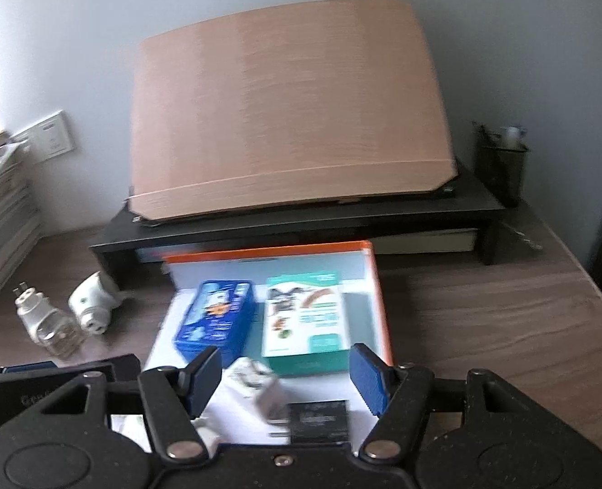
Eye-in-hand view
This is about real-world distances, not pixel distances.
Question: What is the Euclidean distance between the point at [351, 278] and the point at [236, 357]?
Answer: 148 mm.

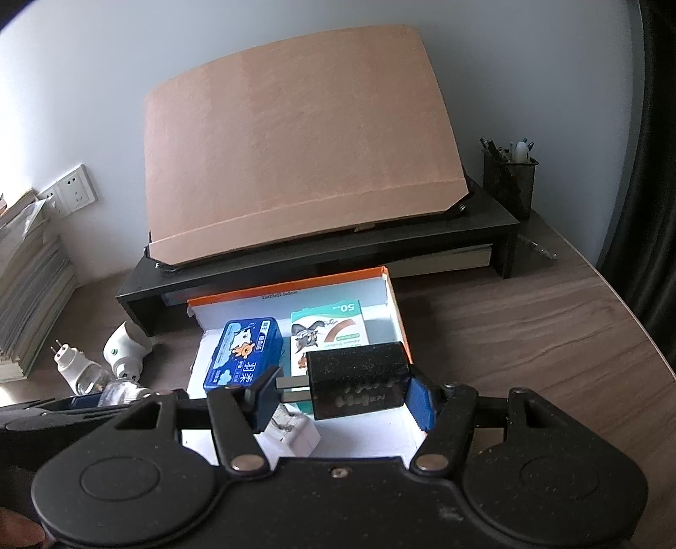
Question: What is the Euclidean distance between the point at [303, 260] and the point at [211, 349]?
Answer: 148 mm.

